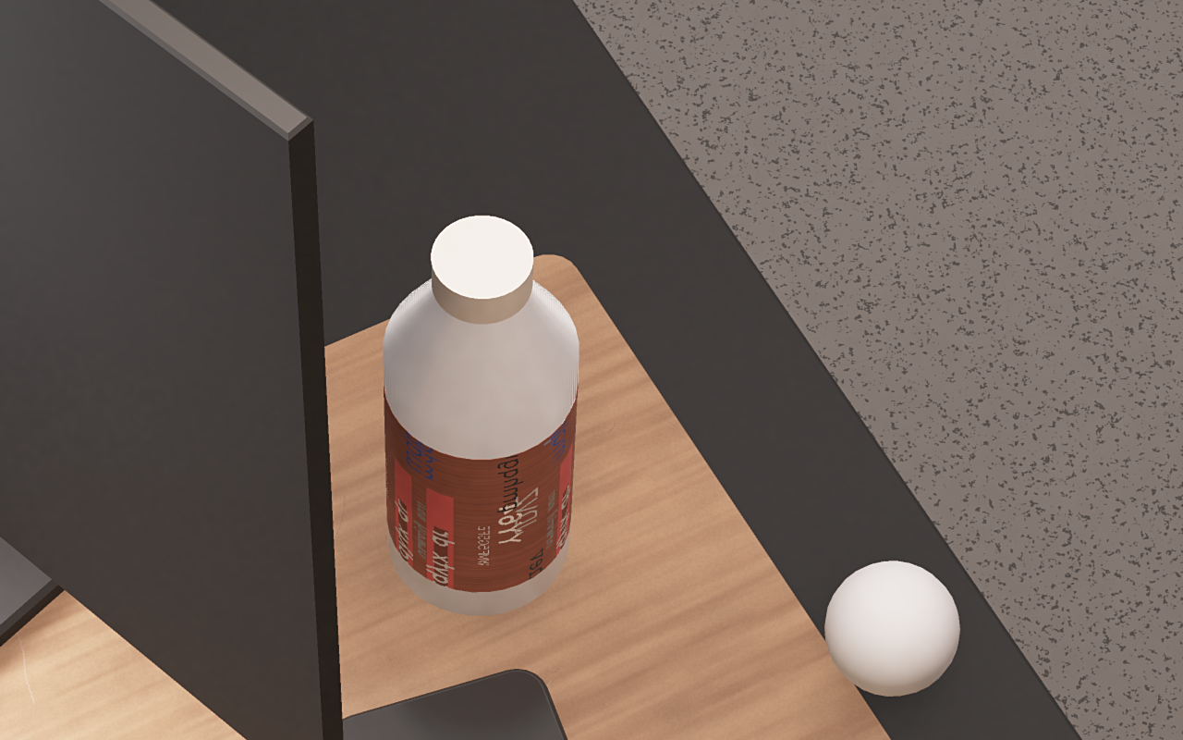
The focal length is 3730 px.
Input: Between the point at (174, 12) and the bottle at (480, 425), how far is it, in centimetres?
Output: 30
Input: distance camera the bottle at (480, 425)
I need it in centimetres.
Output: 111
Input: What's the camera's distance to the ball at (892, 628), in centimetres?
Output: 116
Input: What is the distance between the camera and the point at (585, 14), in centimetres?
Output: 243
Input: Let me know whether the point at (1165, 363) is farther from the camera than 100 cm. Answer yes or no.
Output: Yes.
Input: camera to the point at (1152, 208) distance pls
I need it in centimetres.
Output: 235
Input: Give me the depth of the point at (663, 339). I need it in centimetres.
Output: 127
Input: For this image, determine the depth of the point at (174, 12). I need it in centimetres.
Output: 134
